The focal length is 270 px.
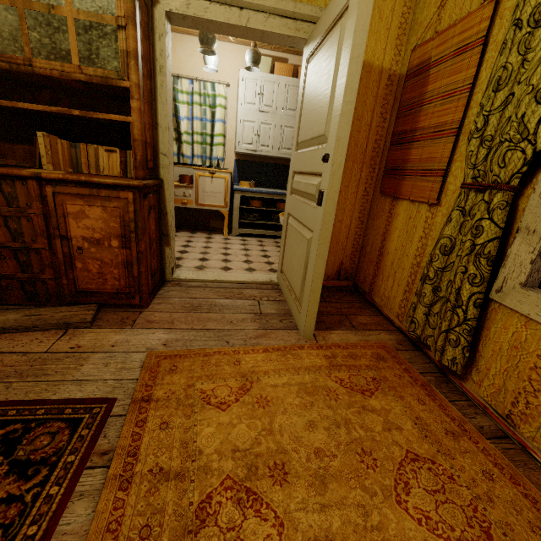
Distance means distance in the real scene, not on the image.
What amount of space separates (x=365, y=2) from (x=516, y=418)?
212 centimetres

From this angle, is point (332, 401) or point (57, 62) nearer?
point (332, 401)

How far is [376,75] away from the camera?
2.33m

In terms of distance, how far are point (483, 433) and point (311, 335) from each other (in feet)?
3.35

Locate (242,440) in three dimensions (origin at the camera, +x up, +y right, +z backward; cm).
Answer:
(-73, -12, -116)

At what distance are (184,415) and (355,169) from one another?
95.8 inches

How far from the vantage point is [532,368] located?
1258 mm

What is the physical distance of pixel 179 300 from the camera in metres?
2.31

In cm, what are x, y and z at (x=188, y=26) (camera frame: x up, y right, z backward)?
(194, -65, -215)

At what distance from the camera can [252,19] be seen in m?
2.04

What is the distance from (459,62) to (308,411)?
2.28m

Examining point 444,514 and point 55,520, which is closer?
point 55,520

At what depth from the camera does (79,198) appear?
1.80 meters

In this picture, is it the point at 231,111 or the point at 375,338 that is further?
the point at 231,111

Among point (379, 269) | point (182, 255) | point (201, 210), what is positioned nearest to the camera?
point (379, 269)

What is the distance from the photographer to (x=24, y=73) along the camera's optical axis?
1676 mm

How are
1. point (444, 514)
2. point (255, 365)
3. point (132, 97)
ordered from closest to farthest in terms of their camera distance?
point (444, 514) → point (255, 365) → point (132, 97)

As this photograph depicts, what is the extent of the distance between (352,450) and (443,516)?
351 millimetres

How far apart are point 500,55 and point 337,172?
0.96 meters

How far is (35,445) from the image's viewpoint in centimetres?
106

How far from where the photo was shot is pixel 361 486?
1038mm

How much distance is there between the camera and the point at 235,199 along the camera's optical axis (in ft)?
14.6

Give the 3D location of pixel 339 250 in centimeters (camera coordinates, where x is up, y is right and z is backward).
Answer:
(21, 73, -286)
